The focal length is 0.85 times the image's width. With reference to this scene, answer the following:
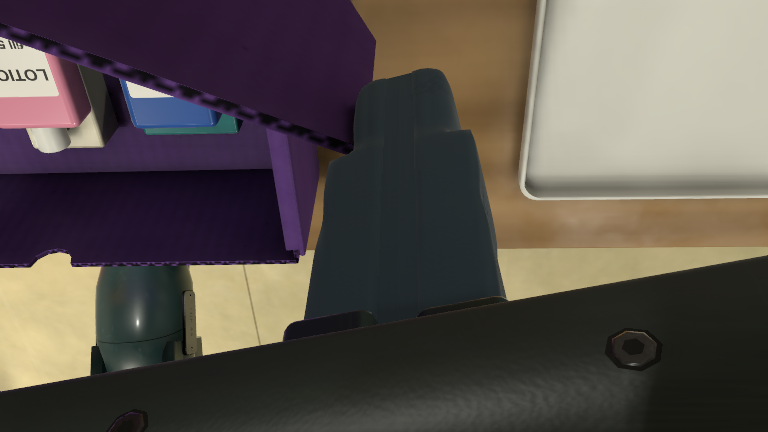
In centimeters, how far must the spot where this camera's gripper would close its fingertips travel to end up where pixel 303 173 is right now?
18.2

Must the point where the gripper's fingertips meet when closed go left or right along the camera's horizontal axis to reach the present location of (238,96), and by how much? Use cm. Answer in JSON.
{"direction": "left", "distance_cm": 3.3}

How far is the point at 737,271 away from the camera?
0.06 m

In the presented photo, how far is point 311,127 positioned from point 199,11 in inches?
1.41

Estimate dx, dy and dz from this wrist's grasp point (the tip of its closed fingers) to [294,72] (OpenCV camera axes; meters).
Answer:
(-0.025, -0.007, -0.009)

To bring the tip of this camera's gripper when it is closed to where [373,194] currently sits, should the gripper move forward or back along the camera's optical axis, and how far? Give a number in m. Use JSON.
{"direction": "back", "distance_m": 0.041}

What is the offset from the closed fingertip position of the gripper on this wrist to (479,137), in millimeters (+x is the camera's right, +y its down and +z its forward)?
(49, -21, 227)

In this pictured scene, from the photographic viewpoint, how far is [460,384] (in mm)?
60

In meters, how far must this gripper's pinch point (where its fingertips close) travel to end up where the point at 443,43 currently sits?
0.21

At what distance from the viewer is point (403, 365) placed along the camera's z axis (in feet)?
0.21

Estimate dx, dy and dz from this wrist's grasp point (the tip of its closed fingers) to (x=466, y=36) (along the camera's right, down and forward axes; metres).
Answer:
(0.037, -0.070, 0.191)

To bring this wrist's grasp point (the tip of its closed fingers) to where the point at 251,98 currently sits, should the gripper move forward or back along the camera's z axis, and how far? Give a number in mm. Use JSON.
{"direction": "back", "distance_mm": 27}

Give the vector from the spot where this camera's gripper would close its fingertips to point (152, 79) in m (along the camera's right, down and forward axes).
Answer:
(-0.046, 0.001, -0.039)

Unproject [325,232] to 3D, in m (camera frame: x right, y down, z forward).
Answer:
(-0.009, 0.003, 0.106)

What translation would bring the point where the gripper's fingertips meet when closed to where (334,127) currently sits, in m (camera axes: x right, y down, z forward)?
(-0.016, 0.006, -0.016)

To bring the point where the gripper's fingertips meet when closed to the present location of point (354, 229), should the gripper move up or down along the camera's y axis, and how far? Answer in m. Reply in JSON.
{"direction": "down", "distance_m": 0.026}

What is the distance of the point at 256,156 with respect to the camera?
385mm

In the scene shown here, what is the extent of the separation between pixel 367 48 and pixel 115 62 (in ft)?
0.27

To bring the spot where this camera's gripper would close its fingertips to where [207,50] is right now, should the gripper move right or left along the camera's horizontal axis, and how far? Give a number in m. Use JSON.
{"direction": "left", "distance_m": 0.040}

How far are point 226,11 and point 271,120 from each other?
1.41 inches
